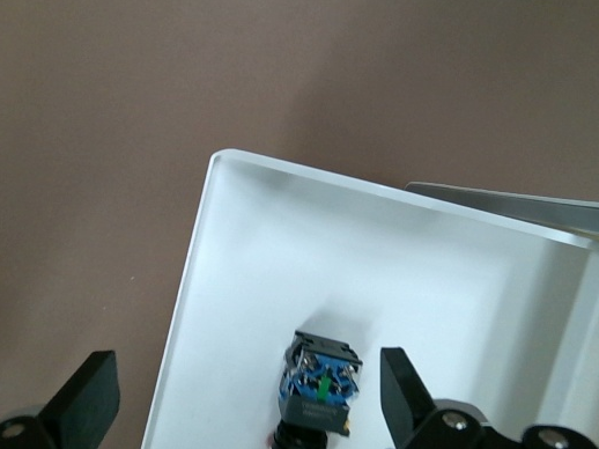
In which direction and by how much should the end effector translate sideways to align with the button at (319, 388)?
right by 32 millimeters
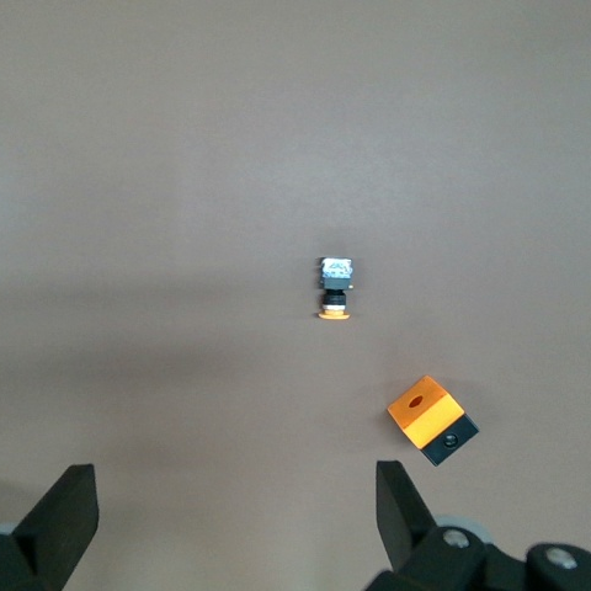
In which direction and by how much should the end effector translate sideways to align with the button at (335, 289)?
right by 98 millimeters
